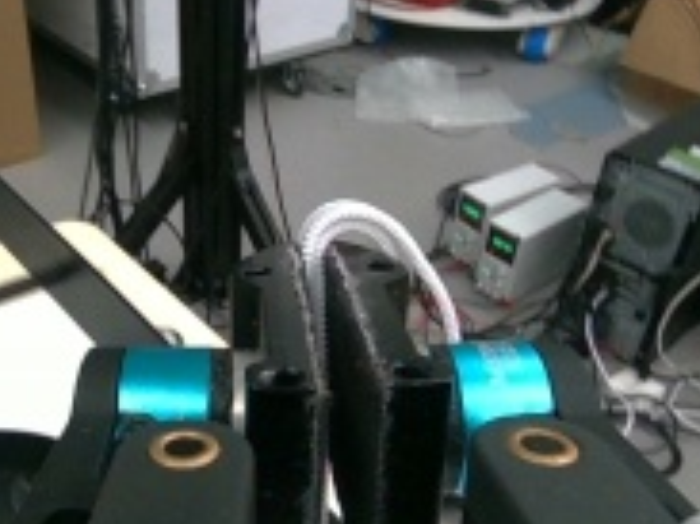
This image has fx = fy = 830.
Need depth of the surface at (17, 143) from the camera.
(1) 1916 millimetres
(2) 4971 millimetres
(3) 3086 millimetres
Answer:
1
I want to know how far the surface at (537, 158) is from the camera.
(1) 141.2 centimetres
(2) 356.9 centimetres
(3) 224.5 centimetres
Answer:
3
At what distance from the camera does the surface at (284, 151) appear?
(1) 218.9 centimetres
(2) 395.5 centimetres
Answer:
1
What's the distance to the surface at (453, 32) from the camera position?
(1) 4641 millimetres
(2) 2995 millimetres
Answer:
2
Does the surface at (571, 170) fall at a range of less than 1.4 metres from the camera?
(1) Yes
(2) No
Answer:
2
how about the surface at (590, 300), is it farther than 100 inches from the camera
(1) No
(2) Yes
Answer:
1
